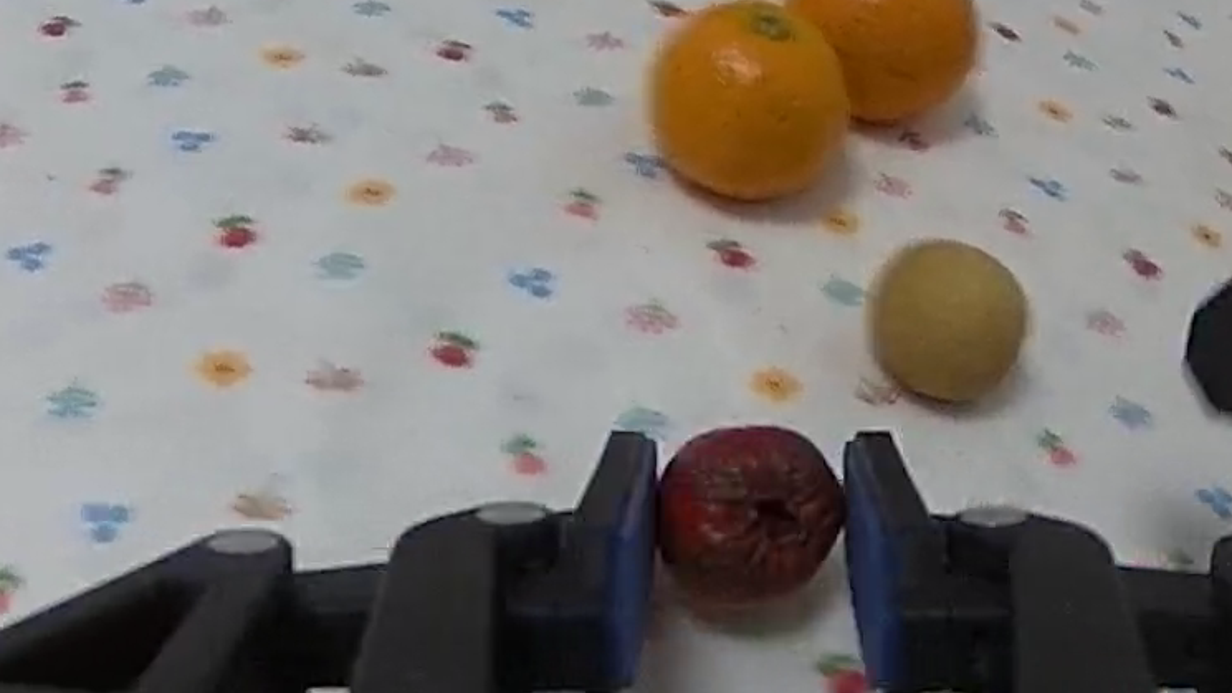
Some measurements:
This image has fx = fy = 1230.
Query: Poking the small red fruit @ <748, 495> so it drifts away from the small brown-green fruit @ <950, 316>: right or left side, as the camera sees it?
Result: Right
Query: If a gradient fades the image to black at its bottom edge, which of the small brown-green fruit @ <950, 316> or the small red fruit @ <748, 495> would be dimmed more?
Result: The small red fruit
Query: If the small red fruit @ <748, 495> were pushed toward the right edge of the photo, would it get horizontally farther from the small brown-green fruit @ <950, 316>?
Result: No
